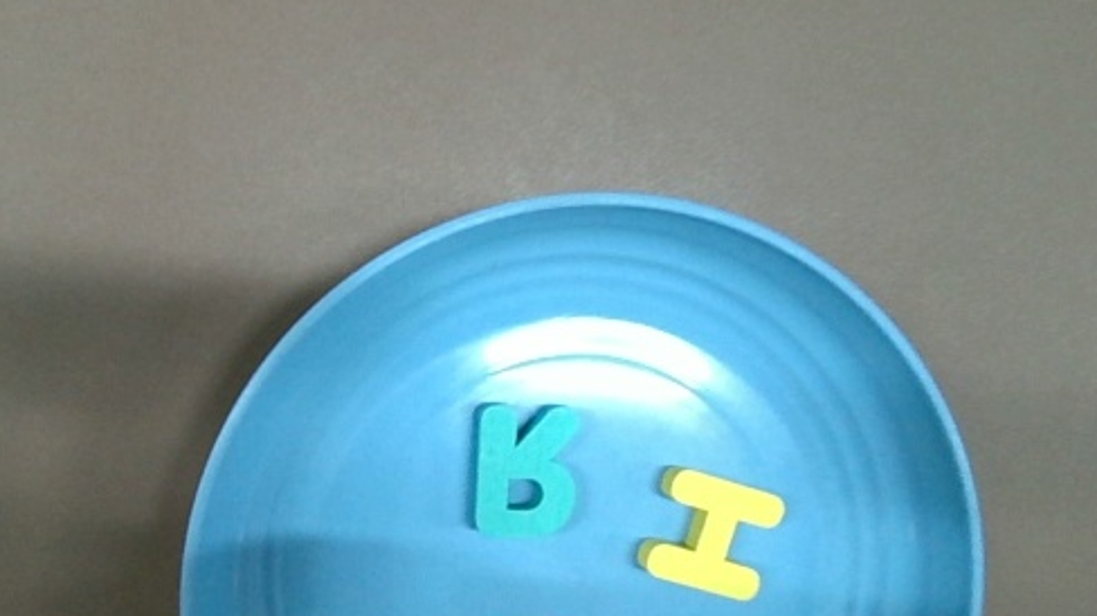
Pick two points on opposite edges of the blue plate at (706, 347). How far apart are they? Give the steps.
Actual size ≈ 18.6 cm
Opposite edges: (239, 403), (981, 567)
Size in pixels = √((981 - 239)² + (567 - 403)²) = 760 px
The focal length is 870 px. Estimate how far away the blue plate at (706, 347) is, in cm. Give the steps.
Depth = focal length × actual size / size in pixels = 870 × 18.6 / 760 = 21.3 cm
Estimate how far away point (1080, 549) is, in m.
0.246
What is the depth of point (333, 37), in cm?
21.9
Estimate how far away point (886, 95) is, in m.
0.232
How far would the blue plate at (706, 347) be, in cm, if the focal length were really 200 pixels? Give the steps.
Depth = focal length × actual size / size in pixels = 200 × 18.6 / 760 = 4.9 cm
